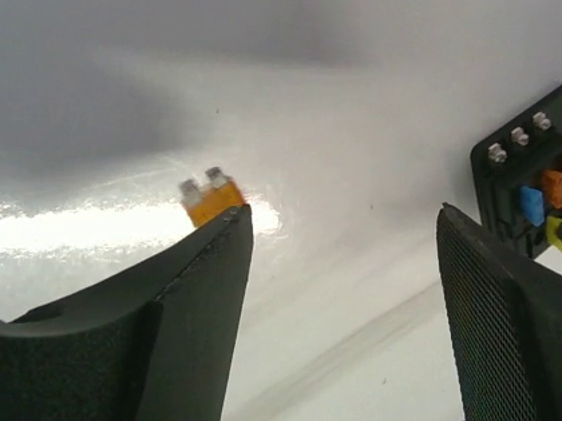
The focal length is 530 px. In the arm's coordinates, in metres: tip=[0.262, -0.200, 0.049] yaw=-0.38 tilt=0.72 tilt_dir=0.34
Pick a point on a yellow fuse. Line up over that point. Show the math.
Yellow fuse: at (205, 202)
Going straight down, the gripper lands at: (258, 157)
Error right in the picture ≈ -0.020 m
Error up in the picture ≈ -0.011 m
Picture right, in the arm's axes = (cos(yaw), sin(yaw)) = (cos(-0.38), sin(-0.38)) = (0.929, -0.371)
Picture up, in the arm's axes = (-sin(yaw), cos(yaw)) = (0.371, 0.929)
Move = error right · picture right + error up · picture up = -0.020 · (0.929, -0.371) + (-0.011) · (0.371, 0.929) = (-0.023, -0.003) m
Target = tip + move = (0.262, -0.200) + (-0.023, -0.003) = (0.239, -0.203) m
Length of the move = √((-0.023)² + (-0.003)²) = 0.023 m
Already lined up (within 0.02 m)? 0.023 ≥ 0.02, so no
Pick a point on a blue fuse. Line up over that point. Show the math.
Blue fuse: at (533, 205)
Going straight down, the gripper lands at: (258, 157)
Error right in the picture ≈ 0.117 m
Error up in the picture ≈ -0.043 m
Picture right, in the arm's axes = (cos(yaw), sin(yaw)) = (cos(-0.38), sin(-0.38)) = (0.929, -0.371)
Picture up, in the arm's axes = (-sin(yaw), cos(yaw)) = (0.371, 0.929)
Move = error right · picture right + error up · picture up = 0.117 · (0.929, -0.371) + (-0.043) · (0.371, 0.929) = (0.093, -0.083) m
Target = tip + move = (0.262, -0.200) + (0.093, -0.083) = (0.355, -0.283) m
Length of the move = √(0.093² + (-0.083)²) = 0.125 m
Already lined up (within 0.02 m)? 0.125 ≥ 0.02, so no
